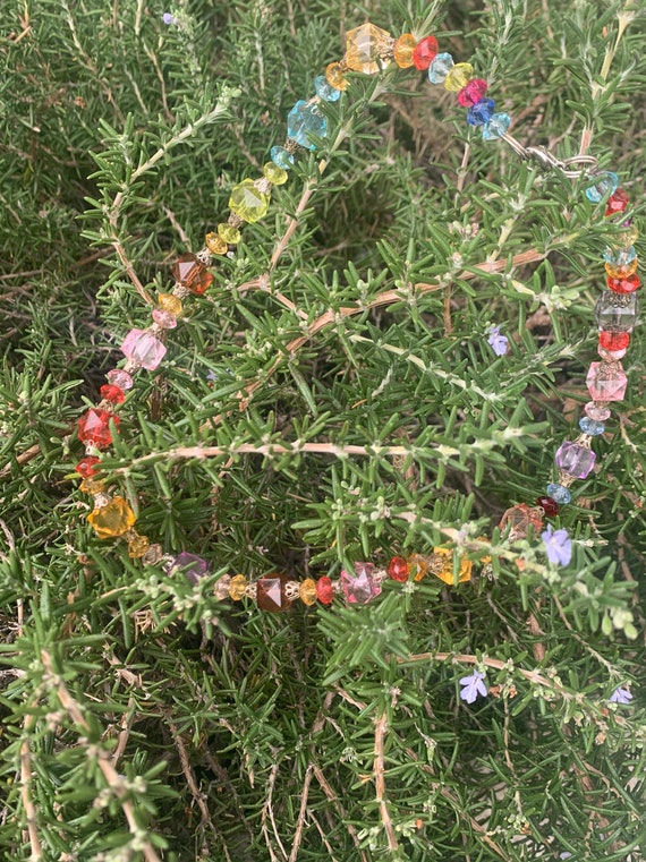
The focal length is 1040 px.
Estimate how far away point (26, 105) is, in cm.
39.5
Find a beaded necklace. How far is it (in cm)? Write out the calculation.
Pixel: (253, 208)
Endpoints: (167, 571), (529, 150)
Size in the image = √((529 − 167)² + (571 − 150)²) = 555 px
True size ≈ 16.2 cm
Distance from the camera = focal length × true size ÷ size in the image = 1040 × 16.2 ÷ 555 = 30.4 cm
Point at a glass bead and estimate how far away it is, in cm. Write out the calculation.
Pixel: (365, 48)
Endpoints: (356, 70), (374, 25)
Size in the image = √((374 − 356)² + (70 − 25)²) = 48 px
True size ≈ 1.4 cm
Distance from the camera = focal length × true size ÷ size in the image = 1040 × 1.4 ÷ 48 = 30.3 cm
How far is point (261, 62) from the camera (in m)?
0.388
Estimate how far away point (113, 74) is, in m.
0.396
